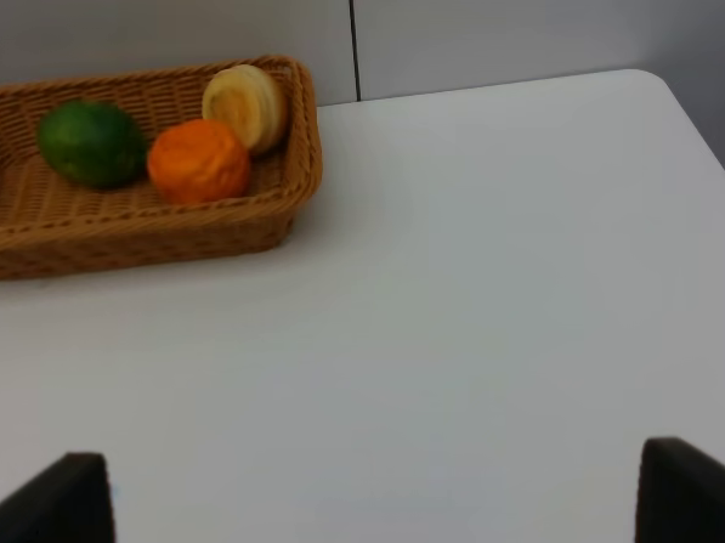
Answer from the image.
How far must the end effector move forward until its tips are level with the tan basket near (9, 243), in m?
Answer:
roughly 0.356 metres
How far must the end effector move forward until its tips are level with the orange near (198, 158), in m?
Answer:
roughly 0.429 metres
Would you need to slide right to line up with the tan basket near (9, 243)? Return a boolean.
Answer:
false
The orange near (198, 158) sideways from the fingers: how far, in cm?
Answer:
left: 11.1 centimetres
